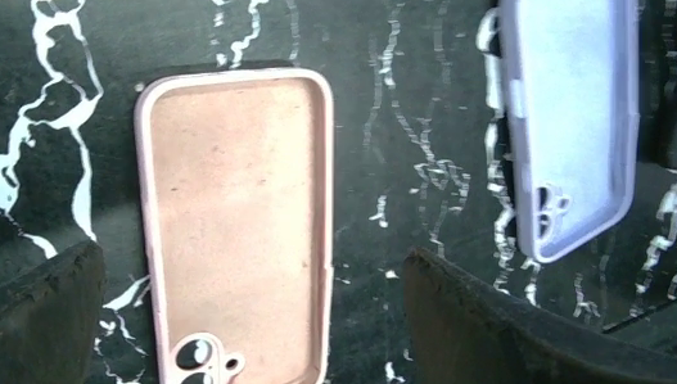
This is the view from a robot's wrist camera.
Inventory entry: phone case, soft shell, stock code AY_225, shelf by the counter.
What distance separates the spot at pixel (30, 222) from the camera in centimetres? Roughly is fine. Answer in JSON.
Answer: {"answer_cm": 18}
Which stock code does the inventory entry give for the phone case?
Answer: AY_225
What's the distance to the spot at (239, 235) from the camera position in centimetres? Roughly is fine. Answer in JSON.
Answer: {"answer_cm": 23}
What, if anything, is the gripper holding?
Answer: The gripper is not holding anything.
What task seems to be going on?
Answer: Picking up a phone case
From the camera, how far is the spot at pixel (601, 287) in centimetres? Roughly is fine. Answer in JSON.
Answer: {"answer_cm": 37}
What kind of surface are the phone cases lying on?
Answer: The phone cases are lying on a dark, marble-patterned surface with white veins.
